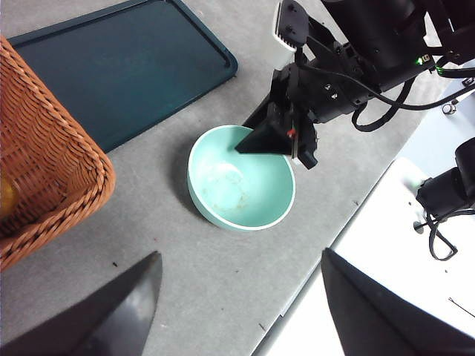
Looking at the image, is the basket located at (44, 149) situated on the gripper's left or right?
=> Left, that's it.
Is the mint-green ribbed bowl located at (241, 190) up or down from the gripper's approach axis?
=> The gripper should go down.
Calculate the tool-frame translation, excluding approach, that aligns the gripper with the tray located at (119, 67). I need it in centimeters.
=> You'd move 15.1 cm to the left and 5.4 cm up.
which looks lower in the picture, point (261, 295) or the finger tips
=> Point (261, 295) is lower in the picture.
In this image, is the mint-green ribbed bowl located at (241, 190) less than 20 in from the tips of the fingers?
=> Yes.
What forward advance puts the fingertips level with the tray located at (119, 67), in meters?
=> Something like 0.325 m.
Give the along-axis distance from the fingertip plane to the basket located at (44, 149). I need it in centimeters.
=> Roughly 19.5 cm ahead of the tips.
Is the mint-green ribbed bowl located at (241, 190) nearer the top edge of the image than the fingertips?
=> Yes.
